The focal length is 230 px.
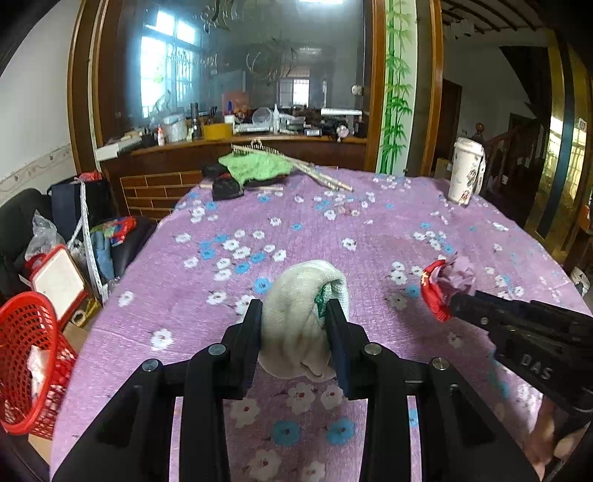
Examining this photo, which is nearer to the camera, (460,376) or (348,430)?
(460,376)

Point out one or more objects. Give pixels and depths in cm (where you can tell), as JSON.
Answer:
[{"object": "red mesh basket", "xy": [26, 334]}, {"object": "purple flowered tablecloth", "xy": [334, 230], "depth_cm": 36.3}, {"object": "green cloth", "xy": [256, 167], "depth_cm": 48.9}, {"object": "crumpled white wad", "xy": [300, 289], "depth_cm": 10.3}, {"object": "tall white cup", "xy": [465, 178], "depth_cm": 46.9}, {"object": "purple wrapper", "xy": [461, 274], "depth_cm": 14.3}]

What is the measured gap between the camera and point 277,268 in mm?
283

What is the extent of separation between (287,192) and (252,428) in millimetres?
427

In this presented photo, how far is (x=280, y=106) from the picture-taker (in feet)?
2.619

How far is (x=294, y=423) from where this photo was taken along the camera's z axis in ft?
0.440

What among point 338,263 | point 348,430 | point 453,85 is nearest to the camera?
point 348,430

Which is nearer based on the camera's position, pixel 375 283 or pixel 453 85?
pixel 375 283

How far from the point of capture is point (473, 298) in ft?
0.408

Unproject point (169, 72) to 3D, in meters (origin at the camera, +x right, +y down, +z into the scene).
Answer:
(-0.571, -0.793, 0.686)

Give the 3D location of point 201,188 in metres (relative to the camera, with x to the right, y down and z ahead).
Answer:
(-0.218, -0.134, 0.488)

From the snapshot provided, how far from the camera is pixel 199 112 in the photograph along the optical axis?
0.789 meters

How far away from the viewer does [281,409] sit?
0.471 feet

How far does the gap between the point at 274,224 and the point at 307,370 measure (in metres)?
0.291

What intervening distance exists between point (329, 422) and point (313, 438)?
1.8 centimetres

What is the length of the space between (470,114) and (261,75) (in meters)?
4.638

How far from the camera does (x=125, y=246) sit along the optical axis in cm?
70.4

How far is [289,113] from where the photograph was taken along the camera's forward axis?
78.8cm
